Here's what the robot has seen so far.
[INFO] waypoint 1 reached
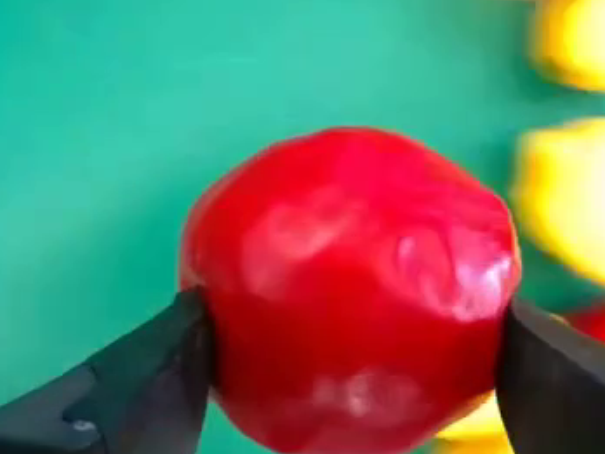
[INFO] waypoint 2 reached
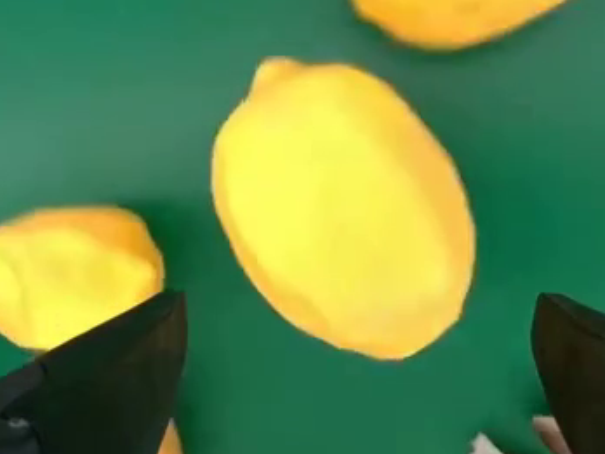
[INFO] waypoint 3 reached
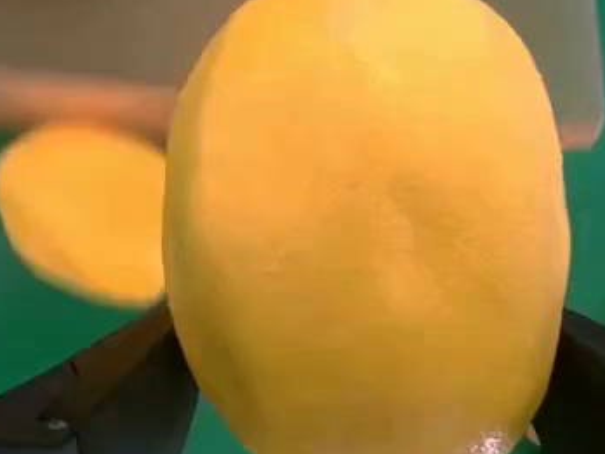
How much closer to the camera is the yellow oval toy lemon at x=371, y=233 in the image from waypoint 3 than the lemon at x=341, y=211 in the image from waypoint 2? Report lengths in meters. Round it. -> 0.07 m
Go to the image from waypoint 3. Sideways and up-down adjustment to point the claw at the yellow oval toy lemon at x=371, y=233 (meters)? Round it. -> 0.00 m to the right, then 0.03 m up
